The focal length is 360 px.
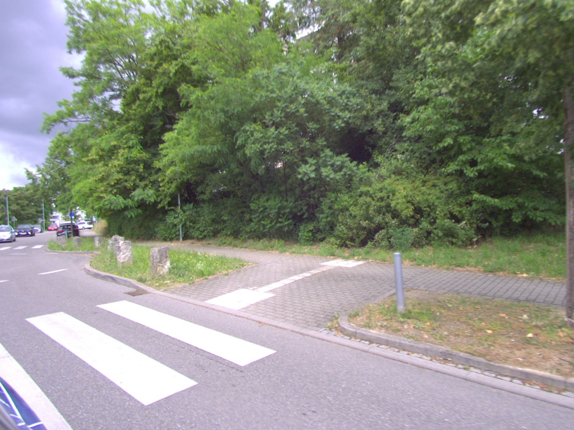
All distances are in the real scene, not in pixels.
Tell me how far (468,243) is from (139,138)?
18.5 m

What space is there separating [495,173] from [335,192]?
171 inches

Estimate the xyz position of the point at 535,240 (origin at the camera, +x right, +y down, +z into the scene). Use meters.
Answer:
(5.84, 0.58, 8.40)

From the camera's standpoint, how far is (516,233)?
907 centimetres

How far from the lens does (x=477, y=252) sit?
26.1 feet

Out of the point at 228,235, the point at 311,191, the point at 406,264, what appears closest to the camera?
the point at 406,264

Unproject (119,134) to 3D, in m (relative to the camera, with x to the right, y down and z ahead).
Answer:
(-10.09, -4.76, 21.92)

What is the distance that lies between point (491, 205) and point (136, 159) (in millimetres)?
17601

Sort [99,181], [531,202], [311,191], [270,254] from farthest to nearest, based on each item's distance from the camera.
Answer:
[99,181]
[311,191]
[270,254]
[531,202]

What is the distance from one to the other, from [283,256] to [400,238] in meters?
3.16

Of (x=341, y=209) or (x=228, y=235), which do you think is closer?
(x=341, y=209)

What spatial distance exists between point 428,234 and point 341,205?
2537mm

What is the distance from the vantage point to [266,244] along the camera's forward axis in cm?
1248

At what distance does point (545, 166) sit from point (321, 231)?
21.2 ft

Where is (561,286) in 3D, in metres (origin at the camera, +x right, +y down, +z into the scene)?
(4.11, 1.04, 5.36)

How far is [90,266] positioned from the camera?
10408mm

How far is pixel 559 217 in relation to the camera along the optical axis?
8081 millimetres

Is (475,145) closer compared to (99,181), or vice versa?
(475,145)

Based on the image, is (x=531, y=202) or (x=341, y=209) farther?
(x=341, y=209)

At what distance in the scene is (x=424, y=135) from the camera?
10328 millimetres

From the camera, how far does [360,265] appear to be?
7871 mm

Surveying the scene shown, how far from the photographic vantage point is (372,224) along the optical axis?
981 centimetres

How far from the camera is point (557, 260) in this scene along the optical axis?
6803mm
